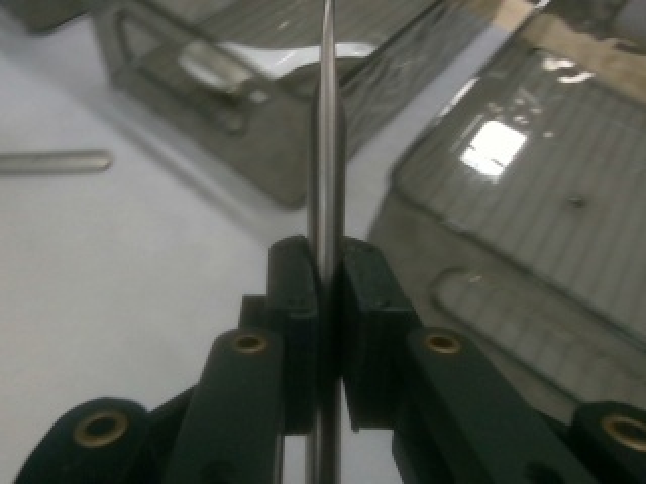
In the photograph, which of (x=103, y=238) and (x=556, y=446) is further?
(x=103, y=238)

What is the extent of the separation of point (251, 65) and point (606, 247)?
21.2 centimetres

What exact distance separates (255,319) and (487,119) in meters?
0.254

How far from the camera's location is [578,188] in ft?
0.892

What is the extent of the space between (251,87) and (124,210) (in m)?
0.094

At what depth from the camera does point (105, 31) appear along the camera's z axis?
0.716ft

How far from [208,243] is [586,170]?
9.06 inches

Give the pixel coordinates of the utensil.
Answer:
(326, 130)

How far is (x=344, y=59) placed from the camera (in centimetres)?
27.7

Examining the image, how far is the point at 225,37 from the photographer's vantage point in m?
0.292

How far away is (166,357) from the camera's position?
0.183m

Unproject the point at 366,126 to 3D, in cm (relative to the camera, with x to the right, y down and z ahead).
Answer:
(2.2, -6.2, 23.6)

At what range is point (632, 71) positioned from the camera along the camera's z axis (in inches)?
12.52

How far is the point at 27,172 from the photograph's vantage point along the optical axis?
0.216m

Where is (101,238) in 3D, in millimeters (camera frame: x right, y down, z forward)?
(-108, -1, 205)

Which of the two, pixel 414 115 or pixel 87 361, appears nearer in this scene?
pixel 87 361

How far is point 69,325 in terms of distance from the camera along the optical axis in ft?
0.596

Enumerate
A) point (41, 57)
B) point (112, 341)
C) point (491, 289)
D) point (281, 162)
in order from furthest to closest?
point (41, 57) → point (281, 162) → point (112, 341) → point (491, 289)
